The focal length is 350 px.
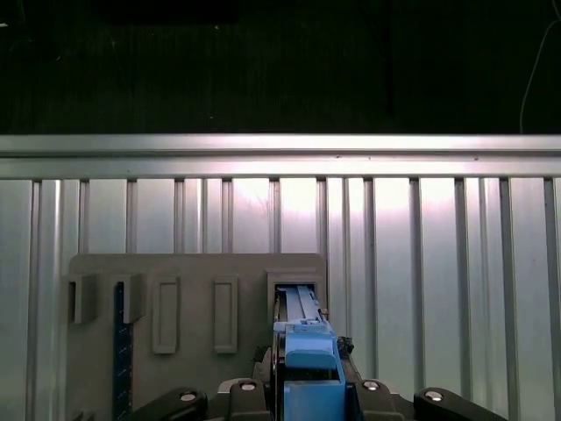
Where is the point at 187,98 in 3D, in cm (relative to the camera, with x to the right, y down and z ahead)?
(-29.3, -36.2, 108.2)

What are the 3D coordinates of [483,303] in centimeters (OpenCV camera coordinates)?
(17.2, 7.5, 29.1)

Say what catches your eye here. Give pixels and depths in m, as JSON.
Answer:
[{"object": "thin blue-edged strip", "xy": [119, 350], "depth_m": 0.253}, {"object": "holder", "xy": [194, 272], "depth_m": 0.276}]

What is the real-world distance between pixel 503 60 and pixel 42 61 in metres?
1.50

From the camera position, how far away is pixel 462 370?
0.944 feet

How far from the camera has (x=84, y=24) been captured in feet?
3.58

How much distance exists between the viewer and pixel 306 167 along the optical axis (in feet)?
0.96

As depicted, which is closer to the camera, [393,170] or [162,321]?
[162,321]

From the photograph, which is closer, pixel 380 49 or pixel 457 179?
pixel 457 179

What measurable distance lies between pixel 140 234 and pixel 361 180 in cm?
19.0

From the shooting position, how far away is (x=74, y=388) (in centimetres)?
27.1

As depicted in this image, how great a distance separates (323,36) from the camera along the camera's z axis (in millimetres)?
1111

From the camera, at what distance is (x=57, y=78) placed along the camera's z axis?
1.08 m

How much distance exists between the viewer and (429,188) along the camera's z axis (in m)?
0.30

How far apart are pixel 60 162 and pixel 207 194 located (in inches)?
4.96

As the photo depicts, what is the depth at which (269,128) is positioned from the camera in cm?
108.5

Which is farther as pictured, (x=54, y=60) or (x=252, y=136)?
(x=54, y=60)

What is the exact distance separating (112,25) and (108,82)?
0.603 ft
